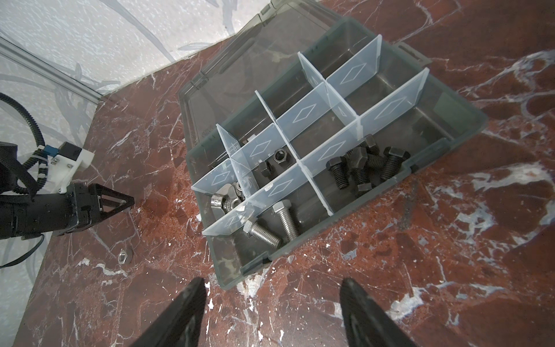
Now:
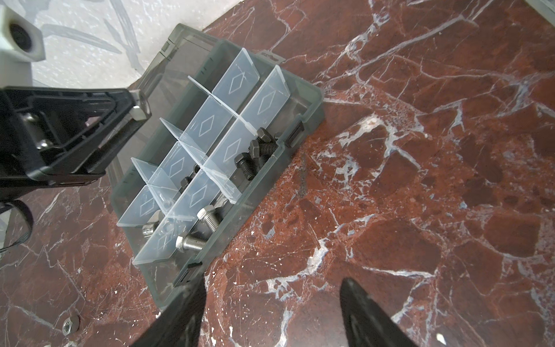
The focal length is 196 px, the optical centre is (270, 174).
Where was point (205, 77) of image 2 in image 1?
[312, 57]
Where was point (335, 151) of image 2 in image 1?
[462, 192]
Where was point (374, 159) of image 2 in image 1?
[523, 221]
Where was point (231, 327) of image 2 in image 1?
[282, 331]
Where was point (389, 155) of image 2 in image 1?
[548, 223]
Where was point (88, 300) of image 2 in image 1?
[142, 241]
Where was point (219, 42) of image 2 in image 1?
[342, 19]
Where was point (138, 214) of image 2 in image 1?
[211, 183]
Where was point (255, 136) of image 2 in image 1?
[358, 141]
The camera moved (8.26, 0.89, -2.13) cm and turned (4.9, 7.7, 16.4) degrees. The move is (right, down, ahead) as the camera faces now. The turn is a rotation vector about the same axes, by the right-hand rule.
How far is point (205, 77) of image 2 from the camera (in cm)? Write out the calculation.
Same point in image 1: (312, 57)
Lens distortion: small, but non-square pixels can throw off triangulation
Depth ≈ 31.1 cm
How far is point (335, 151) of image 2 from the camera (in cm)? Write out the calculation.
Same point in image 1: (462, 192)
Lens distortion: small
With the camera's turn undone = (462, 192) rotated by (-4.9, -7.7, -16.4) degrees = (416, 160)
Disparity in x = 416 - 335 = 81 px
Pixels from centre = 416 - 270 = 146 px
Depth = (focal length * move right - pixels from centre * move ahead) / disparity = (196 * 8.26 - 146 * (-2.13)) / 81 = (1618.96 - (-310.98)) / 81 = 1929.94 / 81 = 23.8 cm
